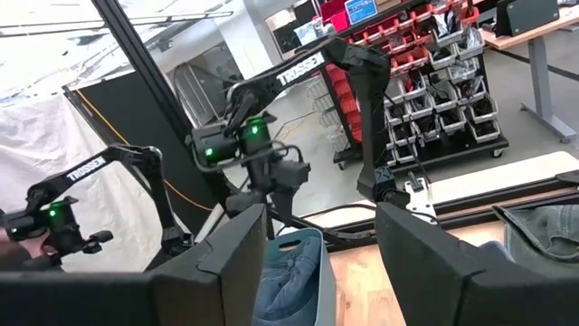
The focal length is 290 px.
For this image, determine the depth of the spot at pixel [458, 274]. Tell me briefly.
Around 0.06 m.
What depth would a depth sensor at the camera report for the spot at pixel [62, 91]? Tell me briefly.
Roughly 2.34 m from the viewpoint.
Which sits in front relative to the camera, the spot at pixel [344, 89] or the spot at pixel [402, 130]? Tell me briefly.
That would be the spot at pixel [402, 130].
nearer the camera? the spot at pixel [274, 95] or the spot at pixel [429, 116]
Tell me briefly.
The nearer one is the spot at pixel [274, 95].
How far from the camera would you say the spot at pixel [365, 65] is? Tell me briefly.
Close to 0.54 m.
